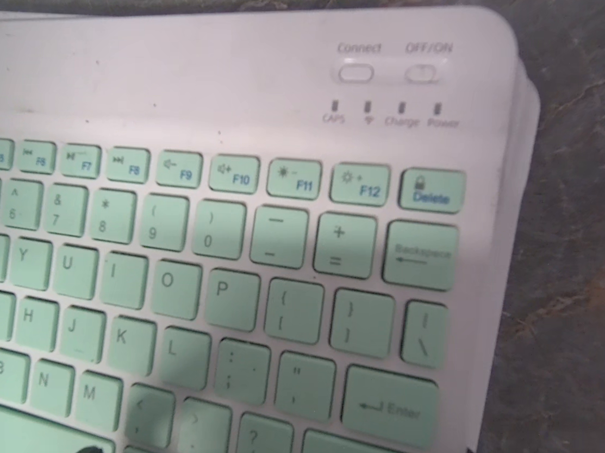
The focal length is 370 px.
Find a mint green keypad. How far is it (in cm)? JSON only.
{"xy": [219, 216], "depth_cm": 10.1}
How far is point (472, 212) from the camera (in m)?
0.088
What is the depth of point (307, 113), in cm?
9.7
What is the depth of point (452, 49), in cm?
9.0
